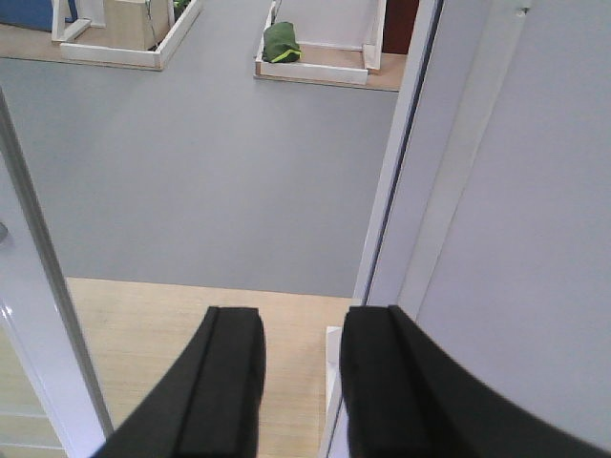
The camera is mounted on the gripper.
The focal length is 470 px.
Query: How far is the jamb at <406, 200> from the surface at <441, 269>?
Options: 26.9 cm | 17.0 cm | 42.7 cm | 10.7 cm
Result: 10.7 cm
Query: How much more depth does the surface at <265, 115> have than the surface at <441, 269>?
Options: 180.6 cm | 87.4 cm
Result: 180.6 cm
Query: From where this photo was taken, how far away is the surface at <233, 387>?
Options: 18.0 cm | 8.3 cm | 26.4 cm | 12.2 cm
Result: 8.3 cm
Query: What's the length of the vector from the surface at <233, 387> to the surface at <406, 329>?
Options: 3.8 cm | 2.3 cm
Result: 3.8 cm
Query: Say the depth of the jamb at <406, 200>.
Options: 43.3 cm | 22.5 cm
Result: 43.3 cm
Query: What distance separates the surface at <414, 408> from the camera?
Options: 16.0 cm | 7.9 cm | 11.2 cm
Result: 7.9 cm
